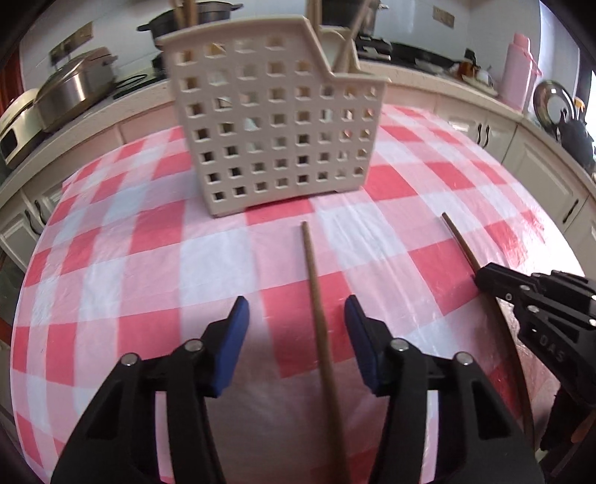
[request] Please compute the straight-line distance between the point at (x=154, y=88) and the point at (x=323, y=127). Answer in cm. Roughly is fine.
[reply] Around 33 centimeters.
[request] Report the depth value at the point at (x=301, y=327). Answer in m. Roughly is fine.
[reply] The point at (x=301, y=327) sits about 0.13 meters away.
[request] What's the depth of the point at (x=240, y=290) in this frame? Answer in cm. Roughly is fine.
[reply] Roughly 14 centimeters from the viewpoint.
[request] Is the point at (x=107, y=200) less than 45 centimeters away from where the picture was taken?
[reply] Yep.
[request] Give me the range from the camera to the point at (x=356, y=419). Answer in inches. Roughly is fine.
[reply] I'd estimate 4 inches.
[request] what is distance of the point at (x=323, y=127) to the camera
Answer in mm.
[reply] Somewhere near 146 millimeters.
